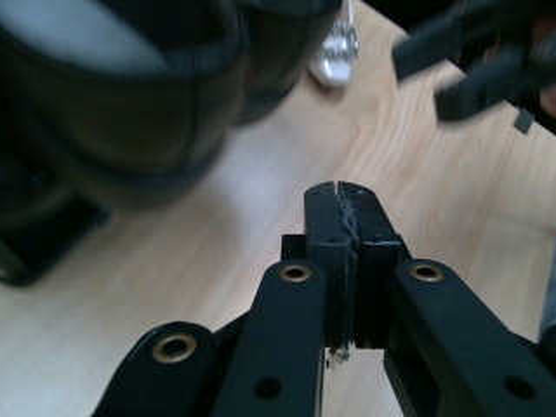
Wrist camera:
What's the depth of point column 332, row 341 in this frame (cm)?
8.4 cm.
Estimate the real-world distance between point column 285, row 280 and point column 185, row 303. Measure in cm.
21.6 cm.
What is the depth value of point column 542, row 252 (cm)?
38.0 cm.
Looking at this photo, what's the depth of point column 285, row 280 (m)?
0.073 m.
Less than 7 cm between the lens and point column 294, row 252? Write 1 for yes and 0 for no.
0
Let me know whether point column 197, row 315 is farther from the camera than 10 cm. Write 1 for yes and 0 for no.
1
